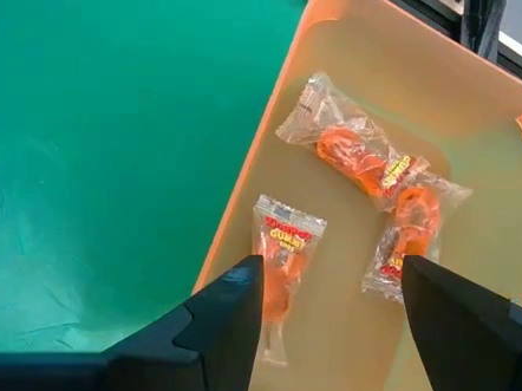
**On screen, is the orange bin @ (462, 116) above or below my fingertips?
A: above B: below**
A: above

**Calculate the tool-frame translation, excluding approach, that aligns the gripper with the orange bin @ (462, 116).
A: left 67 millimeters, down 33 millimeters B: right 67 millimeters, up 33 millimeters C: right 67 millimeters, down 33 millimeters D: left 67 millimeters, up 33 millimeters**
B: right 67 millimeters, up 33 millimeters

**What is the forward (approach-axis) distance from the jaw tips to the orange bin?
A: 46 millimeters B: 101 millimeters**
B: 101 millimeters

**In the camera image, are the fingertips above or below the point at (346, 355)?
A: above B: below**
A: above

